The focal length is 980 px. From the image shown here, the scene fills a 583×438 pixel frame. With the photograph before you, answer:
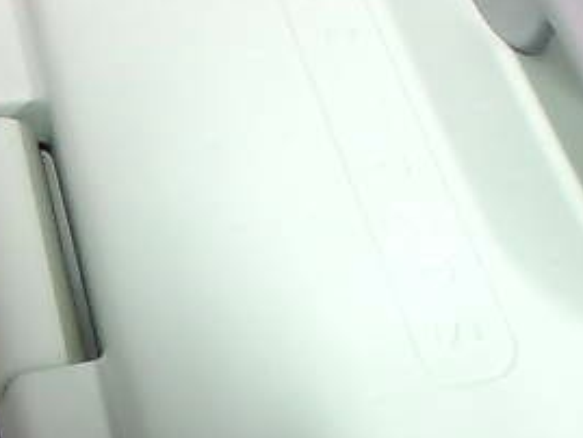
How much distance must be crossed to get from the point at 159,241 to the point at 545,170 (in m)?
0.111

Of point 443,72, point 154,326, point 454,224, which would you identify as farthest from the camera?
point 443,72

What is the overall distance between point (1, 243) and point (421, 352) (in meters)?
0.108

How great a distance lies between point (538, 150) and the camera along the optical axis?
11.14 inches

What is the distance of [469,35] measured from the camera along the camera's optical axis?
306mm

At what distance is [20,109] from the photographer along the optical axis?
0.279m

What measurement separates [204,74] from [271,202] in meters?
0.046

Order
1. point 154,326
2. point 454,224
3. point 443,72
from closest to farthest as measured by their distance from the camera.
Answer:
point 154,326, point 454,224, point 443,72

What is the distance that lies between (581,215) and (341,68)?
82 millimetres

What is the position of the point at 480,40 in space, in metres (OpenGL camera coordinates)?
(0.059, 0.056, -0.307)

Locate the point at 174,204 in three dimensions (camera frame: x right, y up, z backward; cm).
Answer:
(-2.9, 0.3, -25.5)

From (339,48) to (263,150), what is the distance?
0.046m

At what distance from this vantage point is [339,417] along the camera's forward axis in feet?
0.747

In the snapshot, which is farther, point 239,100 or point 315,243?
point 239,100

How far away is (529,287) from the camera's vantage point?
0.255 meters

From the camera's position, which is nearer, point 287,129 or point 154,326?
point 154,326

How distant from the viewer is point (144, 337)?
23.5 cm

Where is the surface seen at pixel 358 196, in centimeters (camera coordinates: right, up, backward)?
(1.8, 0.6, -26.5)

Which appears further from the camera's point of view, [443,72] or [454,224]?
[443,72]

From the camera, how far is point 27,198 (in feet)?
0.878

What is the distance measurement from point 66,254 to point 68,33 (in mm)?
63

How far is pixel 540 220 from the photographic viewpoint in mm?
268

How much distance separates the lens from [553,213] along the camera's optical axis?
10.64 inches
